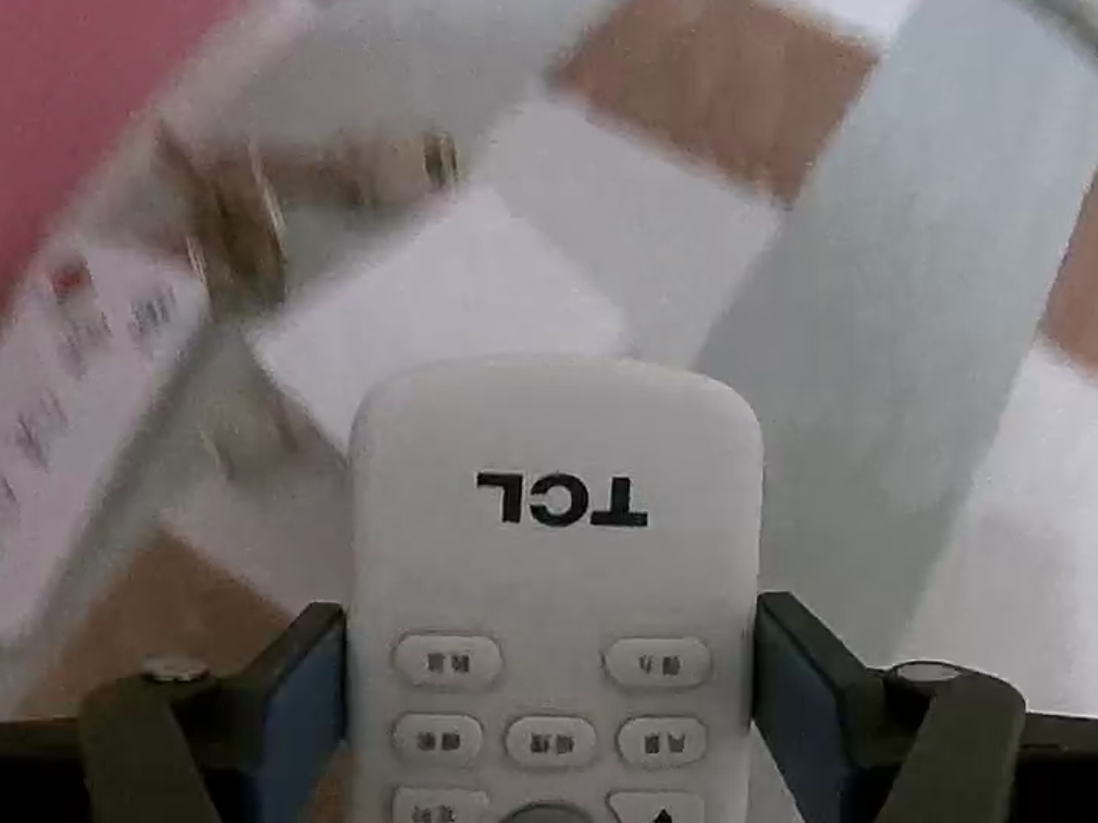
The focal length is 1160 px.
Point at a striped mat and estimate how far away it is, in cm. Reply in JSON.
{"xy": [885, 158], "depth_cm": 26.7}
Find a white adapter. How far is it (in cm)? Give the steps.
Position in the image: (430, 300)
Opposite edges: (263, 373), (576, 262)
Size in the image = sqrt((576 - 263)^2 + (373 - 262)^2) = 332 px
Physical size ≈ 6.2 cm
Distance from the camera = focal length * physical size / size in the image = 1160 * 6.2 / 332 = 21.7 cm
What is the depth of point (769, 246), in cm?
25.2
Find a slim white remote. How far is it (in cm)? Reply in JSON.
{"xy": [48, 447], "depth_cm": 21.3}
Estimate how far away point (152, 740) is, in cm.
8.3
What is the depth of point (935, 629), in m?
0.212
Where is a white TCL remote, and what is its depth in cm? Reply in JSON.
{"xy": [555, 667], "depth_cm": 12.6}
